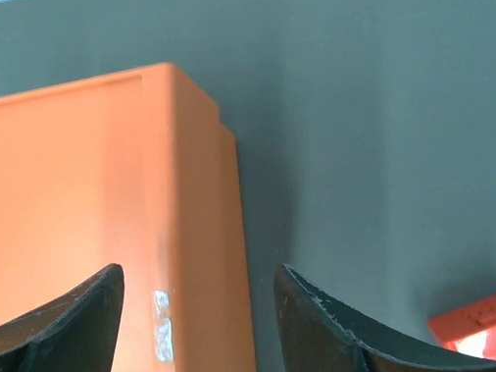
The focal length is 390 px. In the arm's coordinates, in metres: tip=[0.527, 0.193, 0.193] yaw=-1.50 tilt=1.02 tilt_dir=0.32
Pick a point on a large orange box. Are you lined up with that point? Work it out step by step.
Large orange box: pixel (80, 236)
Where the gripper would land if lowered straight down: (276, 264)
Error right in the picture ≈ -0.073 m
Error up in the picture ≈ 0.015 m
Picture right, in the arm's axes = (cos(yaw), sin(yaw)) = (cos(-1.50), sin(-1.50)) = (0.071, -0.997)
Picture up, in the arm's axes = (-sin(yaw), cos(yaw)) = (0.997, 0.071)
Move = error right * picture right + error up * picture up = -0.073 * (0.071, -0.997) + 0.015 * (0.997, 0.071) = (0.010, 0.074) m
New position = tip + move = (0.527, 0.193) + (0.010, 0.074) = (0.537, 0.267) m
Length of the move = sqrt(0.010^2 + 0.074^2) = 0.075 m
Lined up (within 0.02 m)? 0.075 >= 0.02, so no
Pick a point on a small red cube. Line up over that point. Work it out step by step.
Small red cube: pixel (477, 324)
Where the gripper would land if lowered straight down: (276, 264)
Error right in the picture ≈ 0.126 m
Error up in the picture ≈ -0.033 m
Picture right, in the arm's axes = (cos(yaw), sin(yaw)) = (cos(-1.50), sin(-1.50)) = (0.071, -0.997)
Picture up, in the arm's axes = (-sin(yaw), cos(yaw)) = (0.997, 0.071)
Move = error right * picture right + error up * picture up = 0.126 * (0.071, -0.997) + (-0.033) * (0.997, 0.071) = (-0.024, -0.128) m
New position = tip + move = (0.527, 0.193) + (-0.024, -0.128) = (0.503, 0.065) m
Length of the move = sqrt((-0.024)^2 + (-0.128)^2) = 0.130 m
Lined up to begin with (within 0.02 m)? 0.130 >= 0.02, so no
